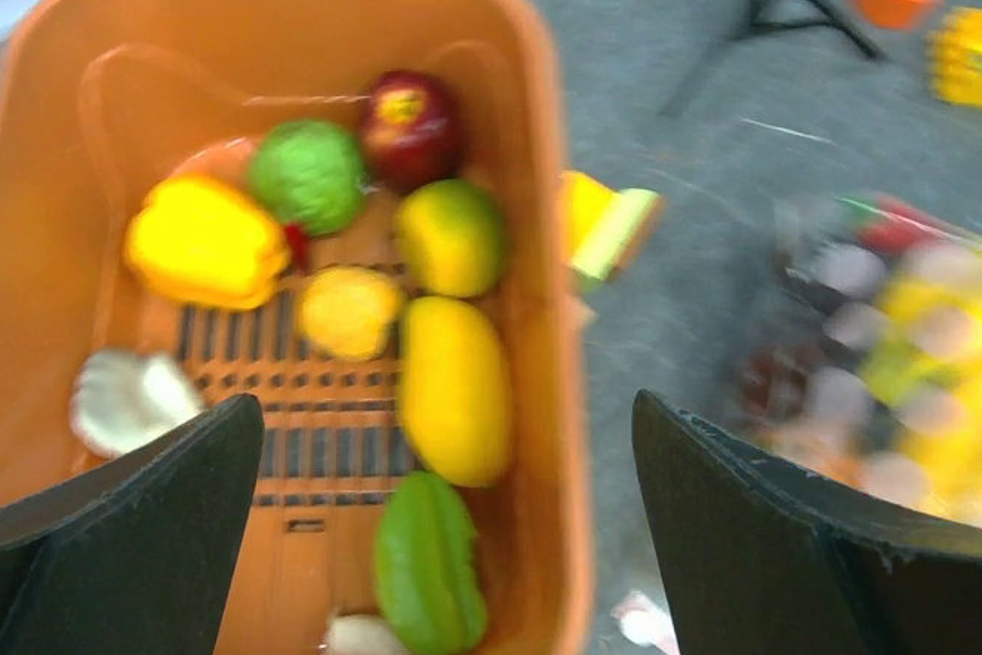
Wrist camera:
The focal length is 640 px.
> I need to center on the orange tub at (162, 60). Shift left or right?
left
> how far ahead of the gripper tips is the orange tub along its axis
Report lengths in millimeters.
288
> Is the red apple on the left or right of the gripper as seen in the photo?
left
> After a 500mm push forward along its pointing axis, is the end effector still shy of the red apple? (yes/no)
No.
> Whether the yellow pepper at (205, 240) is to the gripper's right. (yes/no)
No.
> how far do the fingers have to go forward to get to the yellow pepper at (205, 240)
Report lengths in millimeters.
198
